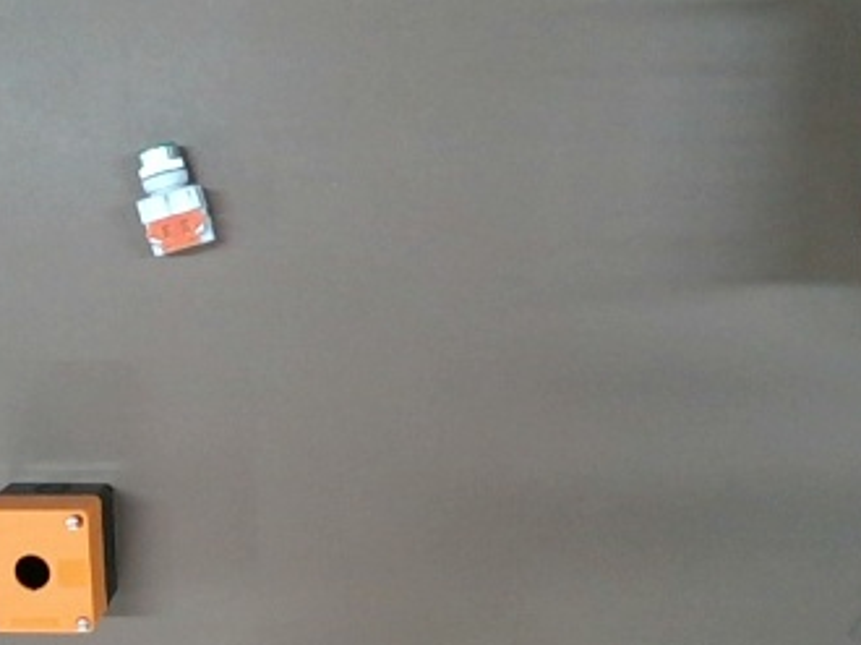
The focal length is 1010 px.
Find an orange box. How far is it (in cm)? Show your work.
Position in the image: (43, 539)
Edges: (44, 484), (44, 633)
Size in pixels = 633 - 484 = 149 px
Real size ≈ 9.0 cm
Distance = focal length * real size / size in pixels = 1010 * 9.0 / 149 = 61.0 cm
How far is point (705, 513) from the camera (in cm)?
64.4
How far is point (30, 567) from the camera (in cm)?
61.1
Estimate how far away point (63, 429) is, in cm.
65.3
